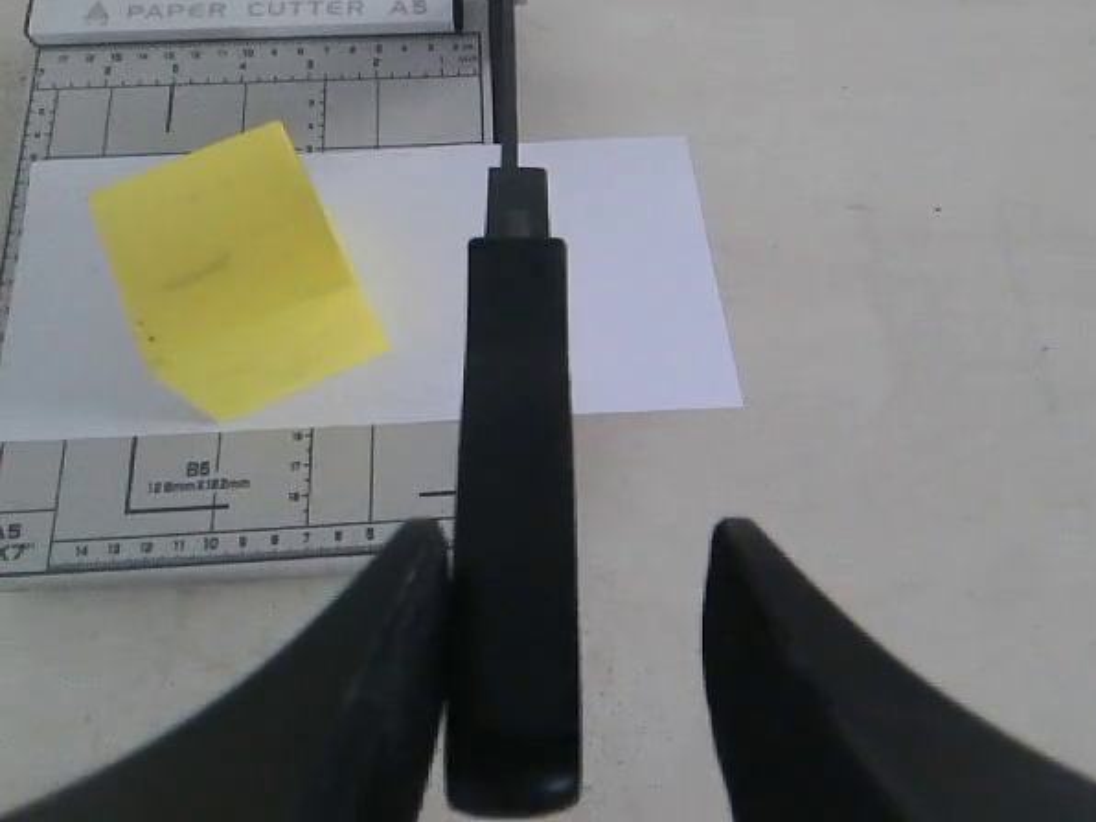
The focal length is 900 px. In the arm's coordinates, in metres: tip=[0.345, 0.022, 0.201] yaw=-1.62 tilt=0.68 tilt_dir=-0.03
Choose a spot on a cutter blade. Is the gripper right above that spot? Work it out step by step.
Cutter blade: at (515, 491)
Where the gripper would land: (580, 583)
Gap right in the picture ≈ -0.010 m
Gap up in the picture ≈ 0.013 m
Picture right, in the arm's axes = (cos(yaw), sin(yaw)) = (cos(-1.62), sin(-1.62)) = (-0.049, -0.999)
Picture up, in the arm's axes = (-sin(yaw), cos(yaw)) = (0.999, -0.049)
Move = gap right × picture right + gap up × picture up = -0.010 × (-0.049, -0.999) + 0.013 × (0.999, -0.049) = (0.013, 0.009) m
Target = tip + move = (0.345, 0.022) + (0.013, 0.009) = (0.358, 0.031) m
Distance to move = √(0.013² + 0.009²) = 0.016 m
Lined up (within 0.02 m)? 0.016 < 0.02, so yes
